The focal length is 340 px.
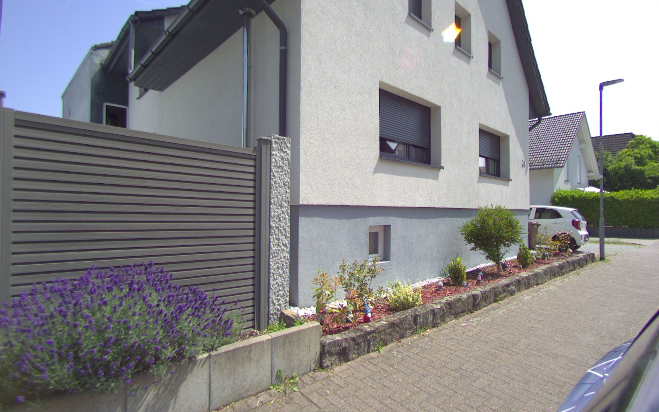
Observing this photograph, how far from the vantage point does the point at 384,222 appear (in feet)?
18.6

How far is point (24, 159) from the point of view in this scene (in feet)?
7.35

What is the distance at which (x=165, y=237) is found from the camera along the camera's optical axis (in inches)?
112

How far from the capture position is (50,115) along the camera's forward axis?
232 cm

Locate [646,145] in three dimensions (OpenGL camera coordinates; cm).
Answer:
(3061, 517, -3241)

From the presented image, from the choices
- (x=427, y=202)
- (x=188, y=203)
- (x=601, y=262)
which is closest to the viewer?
(x=188, y=203)

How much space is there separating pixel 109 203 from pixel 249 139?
3.09m

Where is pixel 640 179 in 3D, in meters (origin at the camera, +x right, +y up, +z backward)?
(27.30, 1.90, -29.46)

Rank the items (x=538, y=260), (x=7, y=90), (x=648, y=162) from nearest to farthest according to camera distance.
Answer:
(x=7, y=90) < (x=538, y=260) < (x=648, y=162)

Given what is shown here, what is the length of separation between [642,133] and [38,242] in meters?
46.8

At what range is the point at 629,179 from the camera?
29563 mm

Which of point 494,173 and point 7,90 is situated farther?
point 494,173

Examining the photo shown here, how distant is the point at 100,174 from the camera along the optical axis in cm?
253

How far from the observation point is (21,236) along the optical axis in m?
2.21

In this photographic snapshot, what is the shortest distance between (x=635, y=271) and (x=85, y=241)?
10435mm

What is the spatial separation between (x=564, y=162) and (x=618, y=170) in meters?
14.2

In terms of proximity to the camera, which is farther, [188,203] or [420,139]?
[420,139]

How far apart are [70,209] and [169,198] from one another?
2.18 ft

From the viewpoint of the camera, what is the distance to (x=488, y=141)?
9072mm

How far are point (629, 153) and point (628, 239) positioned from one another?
1914cm

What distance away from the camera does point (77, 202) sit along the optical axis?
7.97 feet

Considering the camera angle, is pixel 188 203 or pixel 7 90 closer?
pixel 7 90

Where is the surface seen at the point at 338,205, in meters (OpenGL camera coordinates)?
(0.20, -0.05, -4.99)
